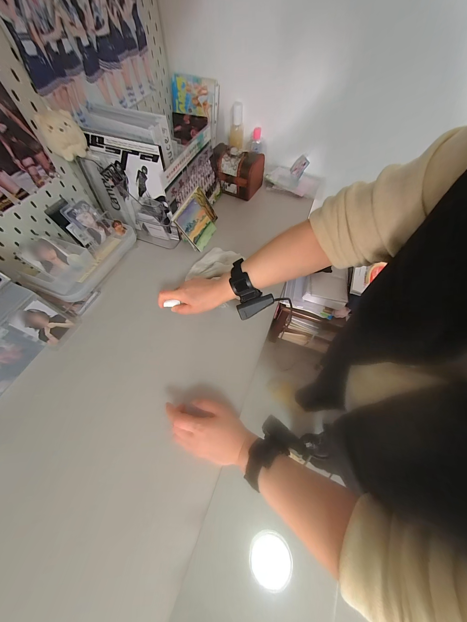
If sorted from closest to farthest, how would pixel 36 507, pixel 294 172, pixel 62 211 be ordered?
1. pixel 36 507
2. pixel 62 211
3. pixel 294 172

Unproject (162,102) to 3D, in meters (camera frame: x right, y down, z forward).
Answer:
(-0.204, -0.597, 0.612)

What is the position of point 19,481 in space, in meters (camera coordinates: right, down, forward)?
(-0.334, 0.267, 0.334)

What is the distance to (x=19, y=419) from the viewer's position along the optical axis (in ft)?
1.233

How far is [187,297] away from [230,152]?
1.583 ft

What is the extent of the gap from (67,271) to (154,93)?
1.804 ft

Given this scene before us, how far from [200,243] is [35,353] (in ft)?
1.373

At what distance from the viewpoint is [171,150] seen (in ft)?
1.577

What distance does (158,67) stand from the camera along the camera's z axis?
1.844ft

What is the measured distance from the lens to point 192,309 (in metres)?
0.409

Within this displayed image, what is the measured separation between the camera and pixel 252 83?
91.9 cm

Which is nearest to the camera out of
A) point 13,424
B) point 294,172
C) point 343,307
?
point 13,424

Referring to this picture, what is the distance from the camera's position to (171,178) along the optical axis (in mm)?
460

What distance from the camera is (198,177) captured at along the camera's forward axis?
0.557 m

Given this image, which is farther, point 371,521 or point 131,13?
point 131,13

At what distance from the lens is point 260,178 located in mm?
632

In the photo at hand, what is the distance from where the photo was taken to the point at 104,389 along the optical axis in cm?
42.6

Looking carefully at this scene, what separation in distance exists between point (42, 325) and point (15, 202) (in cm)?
23.7

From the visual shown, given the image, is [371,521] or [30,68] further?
[30,68]

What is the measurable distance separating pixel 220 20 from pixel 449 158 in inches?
39.55

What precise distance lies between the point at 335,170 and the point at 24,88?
2.607 ft

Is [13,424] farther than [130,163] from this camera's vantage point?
No

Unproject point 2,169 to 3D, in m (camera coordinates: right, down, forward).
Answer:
(-0.395, -0.241, 0.365)
